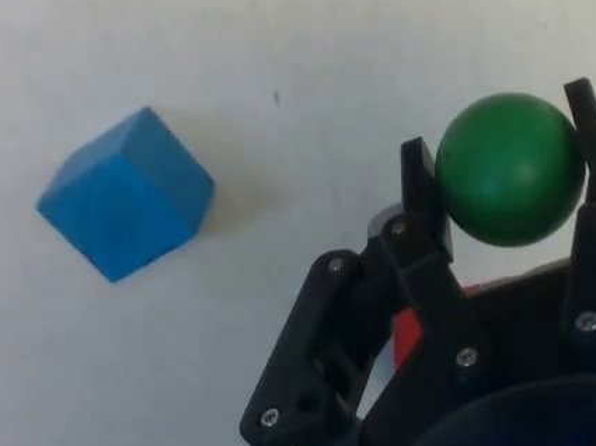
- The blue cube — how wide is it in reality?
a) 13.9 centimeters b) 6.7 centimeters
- b) 6.7 centimeters
